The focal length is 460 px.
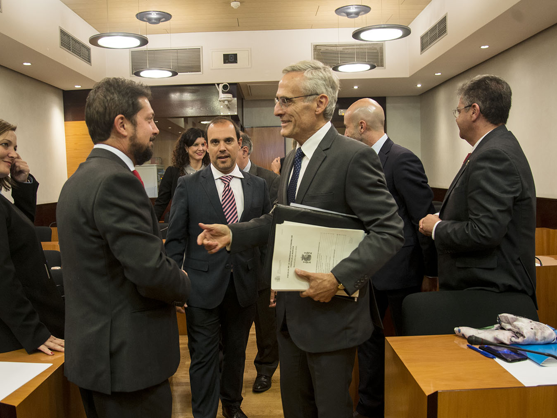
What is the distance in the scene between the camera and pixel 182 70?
26.6ft

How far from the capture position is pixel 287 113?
182cm

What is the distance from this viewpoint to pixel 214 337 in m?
2.52

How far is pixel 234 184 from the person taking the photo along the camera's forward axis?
2.75 metres

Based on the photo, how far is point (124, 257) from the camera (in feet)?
4.55

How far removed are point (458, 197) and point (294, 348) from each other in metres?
1.05

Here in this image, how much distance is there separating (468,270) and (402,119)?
900 centimetres

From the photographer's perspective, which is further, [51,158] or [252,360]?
[51,158]

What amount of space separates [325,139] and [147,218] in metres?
0.74

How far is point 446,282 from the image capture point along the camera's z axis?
7.42 feet

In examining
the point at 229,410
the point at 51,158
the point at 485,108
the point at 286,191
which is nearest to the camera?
the point at 286,191

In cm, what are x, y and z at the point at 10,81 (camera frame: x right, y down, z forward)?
(-396, -189, 660)

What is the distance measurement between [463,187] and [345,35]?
6.67m

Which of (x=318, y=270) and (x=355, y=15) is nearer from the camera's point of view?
(x=318, y=270)

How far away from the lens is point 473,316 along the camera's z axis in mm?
1993

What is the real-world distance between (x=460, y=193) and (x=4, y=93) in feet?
21.5

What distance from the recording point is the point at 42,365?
1.60m

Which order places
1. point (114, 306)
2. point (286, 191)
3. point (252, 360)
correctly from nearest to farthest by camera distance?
point (114, 306)
point (286, 191)
point (252, 360)

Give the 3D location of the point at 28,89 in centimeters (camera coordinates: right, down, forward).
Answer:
(-399, -191, 716)

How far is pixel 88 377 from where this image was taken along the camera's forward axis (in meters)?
1.45

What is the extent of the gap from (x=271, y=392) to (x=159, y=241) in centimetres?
210

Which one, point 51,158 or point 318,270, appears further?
point 51,158

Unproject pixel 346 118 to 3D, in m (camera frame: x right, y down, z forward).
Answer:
(0.44, -0.59, 3.05)
